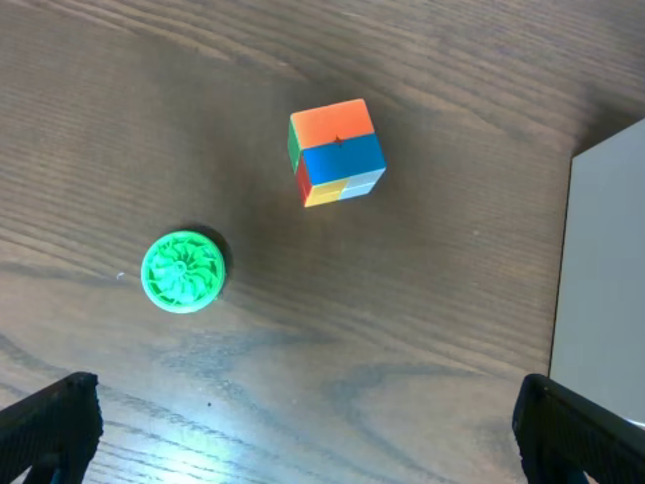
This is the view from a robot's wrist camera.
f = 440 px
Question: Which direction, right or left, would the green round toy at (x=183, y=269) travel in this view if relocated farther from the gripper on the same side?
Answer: left

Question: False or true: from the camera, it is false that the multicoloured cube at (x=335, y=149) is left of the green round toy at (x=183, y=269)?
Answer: true

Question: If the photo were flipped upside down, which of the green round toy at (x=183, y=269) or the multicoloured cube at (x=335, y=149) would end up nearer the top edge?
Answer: the green round toy

